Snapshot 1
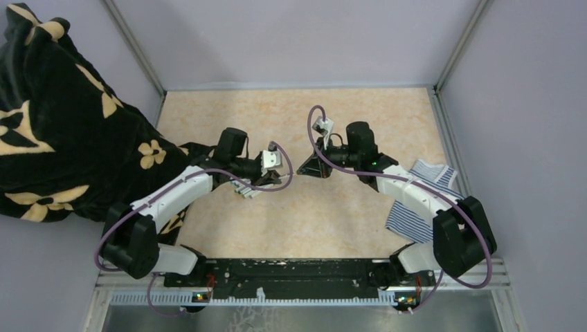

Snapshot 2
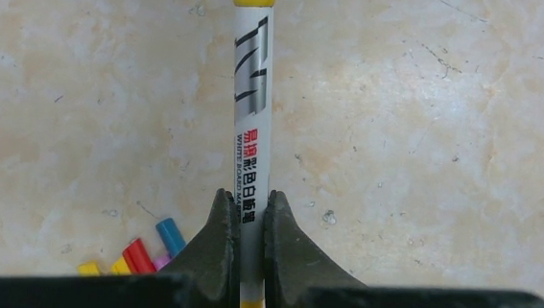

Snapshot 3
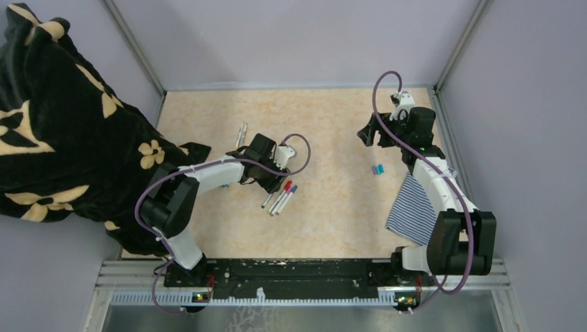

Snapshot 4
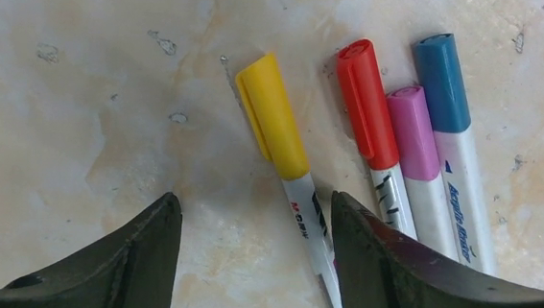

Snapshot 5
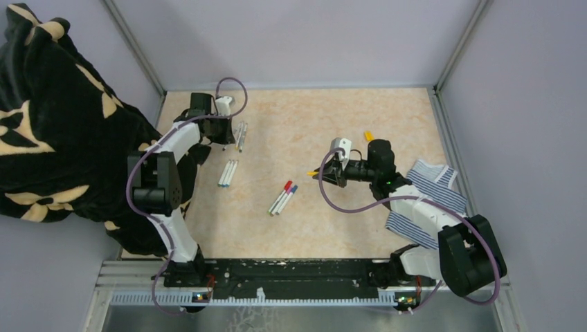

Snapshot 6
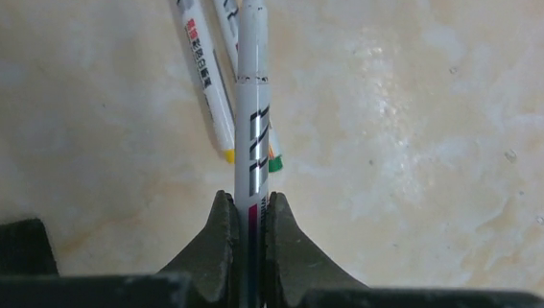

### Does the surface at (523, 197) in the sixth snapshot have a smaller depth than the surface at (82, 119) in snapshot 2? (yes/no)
Yes.

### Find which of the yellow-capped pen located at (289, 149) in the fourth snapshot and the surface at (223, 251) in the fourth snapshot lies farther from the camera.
surface at (223, 251) in the fourth snapshot

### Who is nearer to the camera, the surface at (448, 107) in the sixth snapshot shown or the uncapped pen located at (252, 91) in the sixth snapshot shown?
uncapped pen located at (252, 91) in the sixth snapshot shown

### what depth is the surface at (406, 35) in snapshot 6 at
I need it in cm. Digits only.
20.8

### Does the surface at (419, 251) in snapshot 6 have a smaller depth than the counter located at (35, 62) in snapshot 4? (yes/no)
No.

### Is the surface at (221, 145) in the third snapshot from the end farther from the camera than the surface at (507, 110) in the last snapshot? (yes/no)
No.

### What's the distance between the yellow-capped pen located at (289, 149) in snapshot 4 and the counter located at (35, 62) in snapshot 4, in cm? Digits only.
8.9

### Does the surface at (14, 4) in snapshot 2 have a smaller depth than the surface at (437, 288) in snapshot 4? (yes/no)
No.

